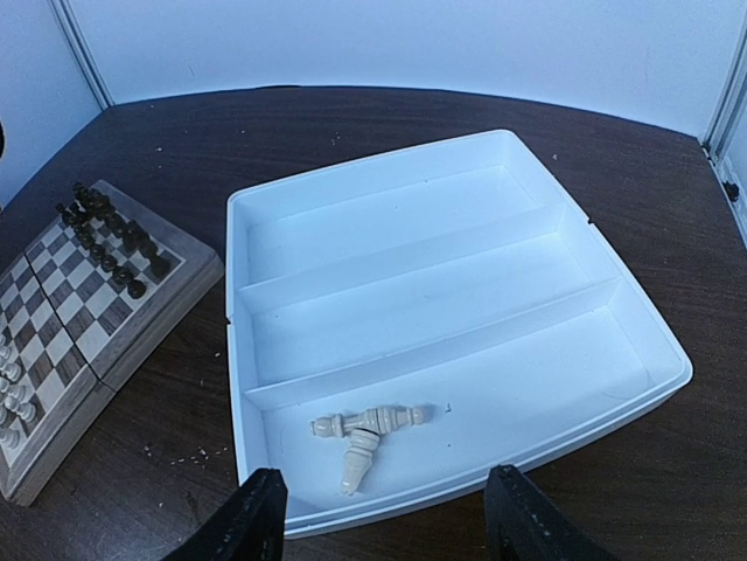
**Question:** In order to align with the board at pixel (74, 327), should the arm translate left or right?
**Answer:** I'm going with left.

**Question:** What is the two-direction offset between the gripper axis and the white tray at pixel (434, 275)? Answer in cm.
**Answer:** It's 3.9 cm to the right and 3.1 cm down in the gripper's frame.

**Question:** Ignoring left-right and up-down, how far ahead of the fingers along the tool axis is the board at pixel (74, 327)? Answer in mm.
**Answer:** Approximately 170 mm.

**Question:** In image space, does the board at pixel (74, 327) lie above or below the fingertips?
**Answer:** In the image, the board at pixel (74, 327) is above the fingertips.

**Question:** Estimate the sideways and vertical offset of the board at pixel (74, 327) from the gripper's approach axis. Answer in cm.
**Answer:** To center the board at pixel (74, 327) on the tool axis, the gripper moves 27.1 cm to the left and 6.3 cm down.

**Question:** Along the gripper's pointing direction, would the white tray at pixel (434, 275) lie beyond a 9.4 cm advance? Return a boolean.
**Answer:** True

